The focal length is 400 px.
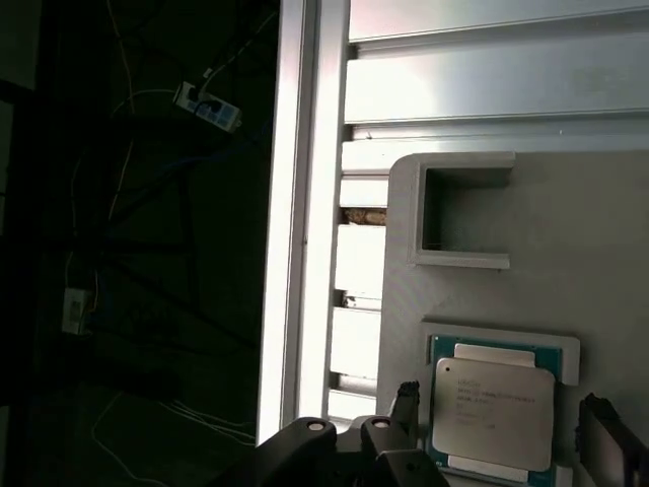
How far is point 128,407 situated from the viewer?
46.18 inches

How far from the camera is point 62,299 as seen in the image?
1.241 metres

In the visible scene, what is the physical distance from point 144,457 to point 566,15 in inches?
53.36

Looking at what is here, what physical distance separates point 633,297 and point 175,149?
3.673ft

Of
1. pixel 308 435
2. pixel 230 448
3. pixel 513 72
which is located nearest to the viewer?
pixel 308 435

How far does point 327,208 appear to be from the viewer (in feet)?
0.558

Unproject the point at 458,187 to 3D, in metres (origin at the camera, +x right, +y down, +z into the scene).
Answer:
(0.051, -0.024, 0.150)

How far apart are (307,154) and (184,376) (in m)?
1.052

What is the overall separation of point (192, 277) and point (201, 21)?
67.6 cm

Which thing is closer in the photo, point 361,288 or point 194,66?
point 361,288

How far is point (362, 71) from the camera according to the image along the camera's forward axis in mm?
164

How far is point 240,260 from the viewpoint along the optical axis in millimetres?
999

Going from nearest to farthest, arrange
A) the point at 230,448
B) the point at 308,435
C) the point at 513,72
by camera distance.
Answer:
1. the point at 308,435
2. the point at 513,72
3. the point at 230,448

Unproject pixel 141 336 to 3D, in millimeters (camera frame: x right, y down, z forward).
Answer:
(-521, 244, 1150)

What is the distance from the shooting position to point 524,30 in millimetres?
142

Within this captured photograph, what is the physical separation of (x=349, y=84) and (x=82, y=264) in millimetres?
1342

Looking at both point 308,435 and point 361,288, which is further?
point 361,288

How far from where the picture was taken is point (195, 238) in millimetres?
1060

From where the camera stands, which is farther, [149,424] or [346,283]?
[149,424]

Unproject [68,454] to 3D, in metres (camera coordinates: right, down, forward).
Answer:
(-0.823, 0.656, 1.286)

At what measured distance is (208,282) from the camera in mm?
1042

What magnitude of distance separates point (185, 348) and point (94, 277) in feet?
1.333

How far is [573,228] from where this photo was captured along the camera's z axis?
0.134 meters
